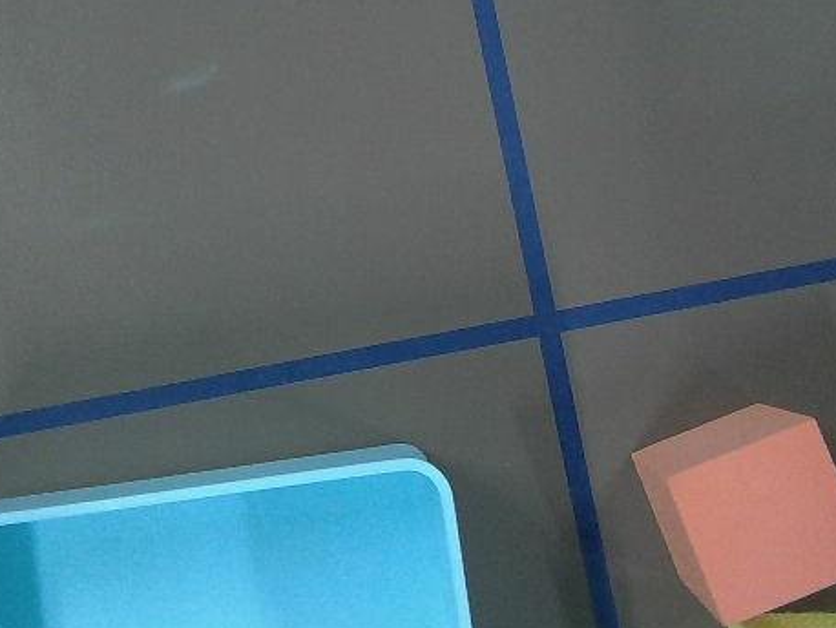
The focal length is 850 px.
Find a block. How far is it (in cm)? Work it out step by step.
Location: (745, 490)
Edges: (717, 420), (789, 602)
Span in pixels = √((789 − 717)² + (602 − 420)²) = 196 px
Physical span ≈ 7.8 cm
Depth = focal length × physical span / span in pixels = 850 × 7.8 / 196 = 33.8 cm
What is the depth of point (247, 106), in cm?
40.0
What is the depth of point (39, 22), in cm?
40.5
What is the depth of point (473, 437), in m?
0.390
